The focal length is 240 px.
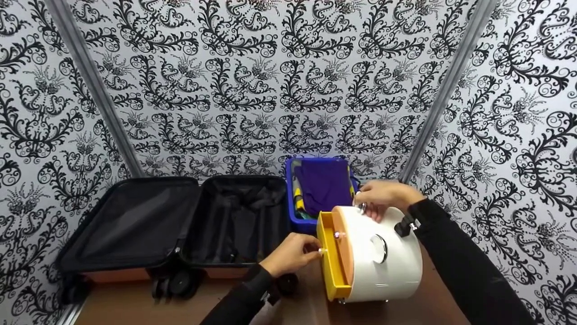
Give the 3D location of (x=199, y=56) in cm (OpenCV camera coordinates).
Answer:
(-27.2, -32.4, 73.4)

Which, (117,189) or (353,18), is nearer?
(353,18)

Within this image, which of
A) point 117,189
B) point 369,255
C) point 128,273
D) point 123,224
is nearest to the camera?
point 369,255

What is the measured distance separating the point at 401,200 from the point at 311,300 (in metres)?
0.387

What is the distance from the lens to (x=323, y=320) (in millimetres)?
638

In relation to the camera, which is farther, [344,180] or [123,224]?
[344,180]

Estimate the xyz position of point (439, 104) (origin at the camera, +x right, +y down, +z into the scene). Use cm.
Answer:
(56.6, -20.7, 87.2)

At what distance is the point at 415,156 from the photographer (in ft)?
3.353

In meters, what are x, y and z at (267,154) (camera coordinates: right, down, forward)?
(-0.085, -0.027, 1.013)

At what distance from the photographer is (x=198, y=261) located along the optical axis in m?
0.727

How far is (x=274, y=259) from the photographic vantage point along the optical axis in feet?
1.815

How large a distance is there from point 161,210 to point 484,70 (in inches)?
44.01

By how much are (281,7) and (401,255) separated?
0.706 meters

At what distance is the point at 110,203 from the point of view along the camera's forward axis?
820 mm

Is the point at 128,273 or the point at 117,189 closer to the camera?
the point at 128,273

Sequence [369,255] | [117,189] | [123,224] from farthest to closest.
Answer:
[117,189] > [123,224] > [369,255]

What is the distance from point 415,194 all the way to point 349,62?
47.0 centimetres

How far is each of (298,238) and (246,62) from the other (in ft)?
1.821

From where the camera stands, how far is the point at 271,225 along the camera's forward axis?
844 millimetres

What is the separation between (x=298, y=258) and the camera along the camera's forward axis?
1.871 feet

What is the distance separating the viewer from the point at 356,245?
0.549 m

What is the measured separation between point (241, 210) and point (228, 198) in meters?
0.066

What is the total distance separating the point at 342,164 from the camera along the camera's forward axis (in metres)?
1.016
